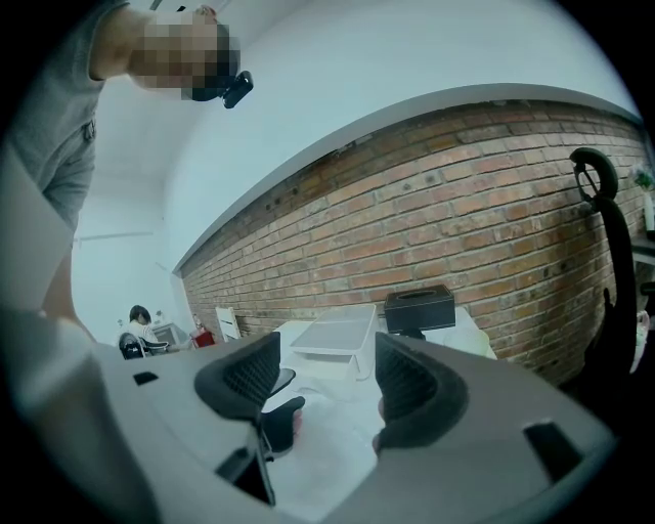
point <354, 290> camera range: 0.594 m
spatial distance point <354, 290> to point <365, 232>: 0.225 m
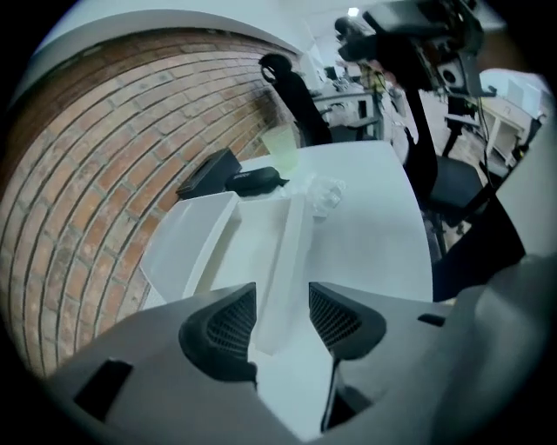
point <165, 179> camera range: 0.318 m
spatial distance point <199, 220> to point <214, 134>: 0.446 m
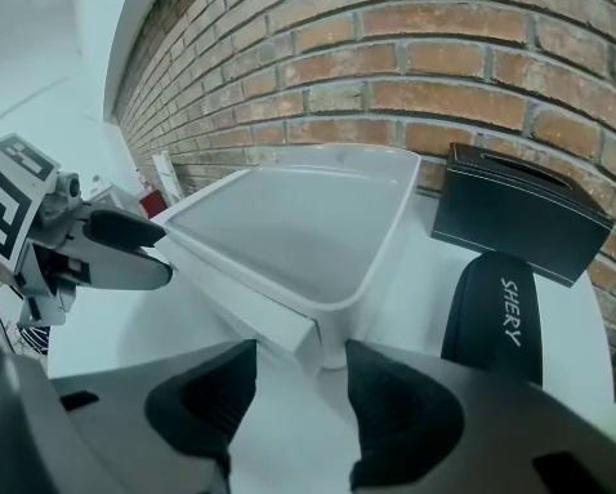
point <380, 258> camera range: 0.094 m
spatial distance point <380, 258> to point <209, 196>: 0.188 m
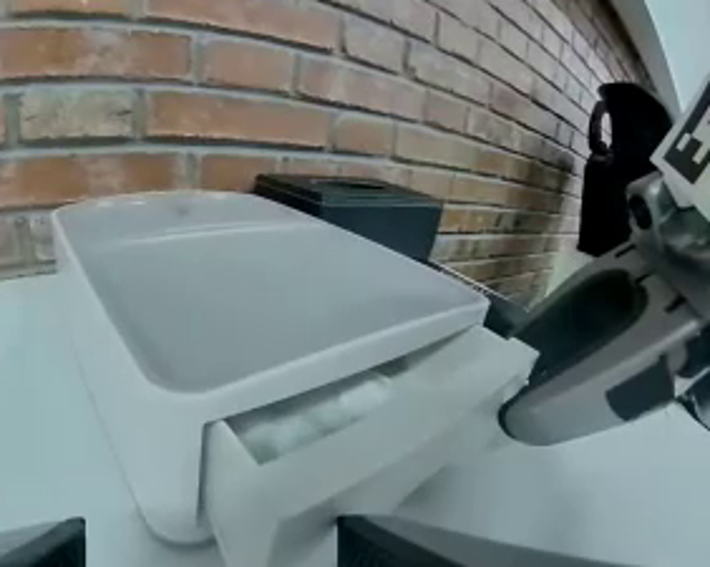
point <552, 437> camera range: 0.173 m
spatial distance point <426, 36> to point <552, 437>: 0.552 m
